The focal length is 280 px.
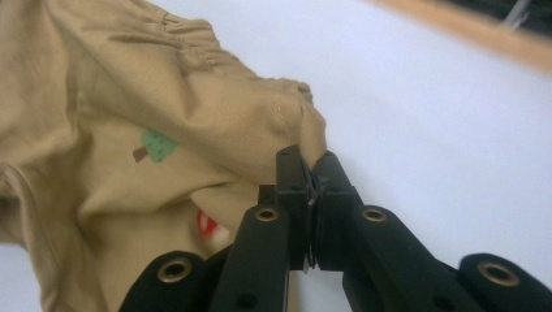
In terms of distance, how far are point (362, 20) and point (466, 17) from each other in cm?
15.6

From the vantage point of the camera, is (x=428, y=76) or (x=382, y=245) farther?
(x=428, y=76)

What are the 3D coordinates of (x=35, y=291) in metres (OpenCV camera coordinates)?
(-0.153, 0.087, 0.180)

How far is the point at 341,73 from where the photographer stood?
0.940 feet

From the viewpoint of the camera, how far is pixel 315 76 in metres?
0.29

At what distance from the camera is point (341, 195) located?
0.256 feet

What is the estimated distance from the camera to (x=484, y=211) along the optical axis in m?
0.20

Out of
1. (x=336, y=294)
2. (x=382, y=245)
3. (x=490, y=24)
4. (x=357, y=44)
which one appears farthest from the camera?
(x=490, y=24)

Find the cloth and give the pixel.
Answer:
[197,109]

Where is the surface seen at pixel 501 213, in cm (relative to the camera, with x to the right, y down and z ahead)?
(15.7, 4.0, 19.5)

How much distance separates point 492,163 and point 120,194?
10.67 inches

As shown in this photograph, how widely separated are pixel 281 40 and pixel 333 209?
0.29 meters

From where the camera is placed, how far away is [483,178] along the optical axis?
211 millimetres

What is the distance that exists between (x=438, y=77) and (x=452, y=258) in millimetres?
180

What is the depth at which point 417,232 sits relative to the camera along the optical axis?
19.0 cm

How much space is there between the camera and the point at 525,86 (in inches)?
10.57

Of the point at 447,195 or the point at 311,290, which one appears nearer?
the point at 311,290

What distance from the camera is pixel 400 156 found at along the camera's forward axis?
22.5cm
